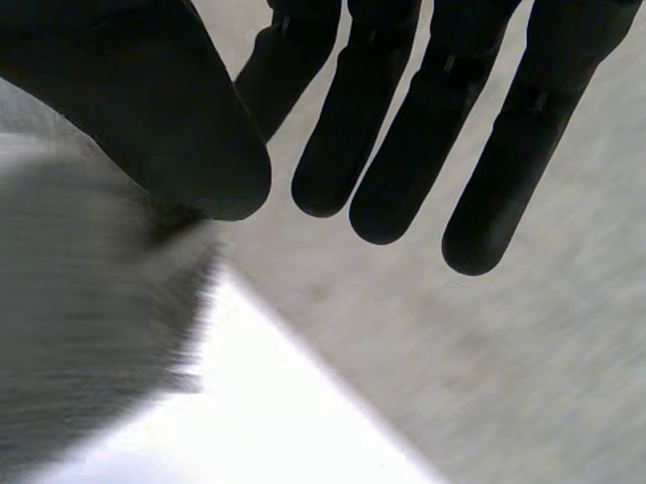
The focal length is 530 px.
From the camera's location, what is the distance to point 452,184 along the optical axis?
64.2cm

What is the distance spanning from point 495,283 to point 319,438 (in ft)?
0.913

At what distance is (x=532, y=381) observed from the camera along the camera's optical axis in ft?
2.046

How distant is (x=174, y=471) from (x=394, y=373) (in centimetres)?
35.8

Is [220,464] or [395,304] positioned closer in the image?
[220,464]

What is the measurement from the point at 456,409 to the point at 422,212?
25.0cm

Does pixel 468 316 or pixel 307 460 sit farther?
pixel 468 316

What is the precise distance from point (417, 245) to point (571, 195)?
0.185 meters

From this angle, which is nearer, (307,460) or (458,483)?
(307,460)

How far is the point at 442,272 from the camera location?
649mm

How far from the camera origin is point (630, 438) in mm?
595

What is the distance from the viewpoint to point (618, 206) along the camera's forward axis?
590 millimetres

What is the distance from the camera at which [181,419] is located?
1.383 feet

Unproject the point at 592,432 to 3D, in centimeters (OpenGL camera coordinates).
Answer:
(31.6, -22.4, -60.7)

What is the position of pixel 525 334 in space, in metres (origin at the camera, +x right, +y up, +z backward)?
(0.243, -0.111, -0.624)

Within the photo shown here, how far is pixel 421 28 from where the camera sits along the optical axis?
2.131 feet

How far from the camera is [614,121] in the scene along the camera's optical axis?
0.588 meters
